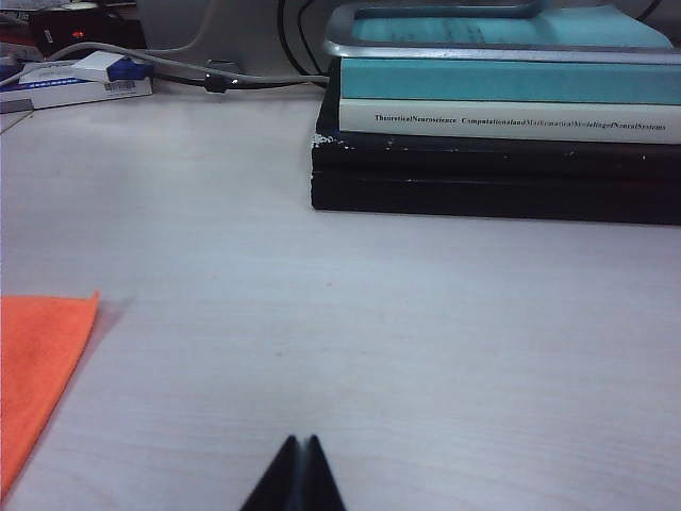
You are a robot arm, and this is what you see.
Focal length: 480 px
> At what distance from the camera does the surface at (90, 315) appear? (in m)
0.277 metres
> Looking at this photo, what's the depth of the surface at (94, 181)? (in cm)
40.2 centimetres
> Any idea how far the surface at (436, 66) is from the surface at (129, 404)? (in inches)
11.5 inches
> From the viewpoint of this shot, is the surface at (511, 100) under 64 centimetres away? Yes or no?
yes
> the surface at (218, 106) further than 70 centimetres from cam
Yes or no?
no
